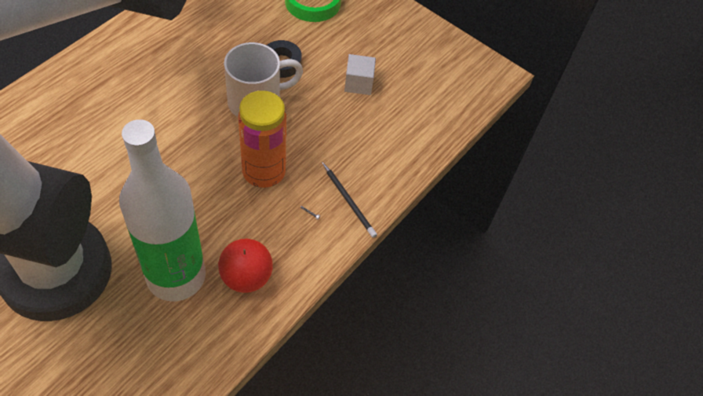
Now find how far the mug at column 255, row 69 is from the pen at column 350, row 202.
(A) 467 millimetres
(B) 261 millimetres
B

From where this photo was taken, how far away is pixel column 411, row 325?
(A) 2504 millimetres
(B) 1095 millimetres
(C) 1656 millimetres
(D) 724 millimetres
C

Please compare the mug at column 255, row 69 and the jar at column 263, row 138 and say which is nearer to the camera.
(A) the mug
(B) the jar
B

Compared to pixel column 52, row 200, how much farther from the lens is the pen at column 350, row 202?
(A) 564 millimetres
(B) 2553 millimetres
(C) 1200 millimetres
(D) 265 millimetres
D

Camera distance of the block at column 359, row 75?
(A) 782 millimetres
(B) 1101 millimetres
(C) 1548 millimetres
B

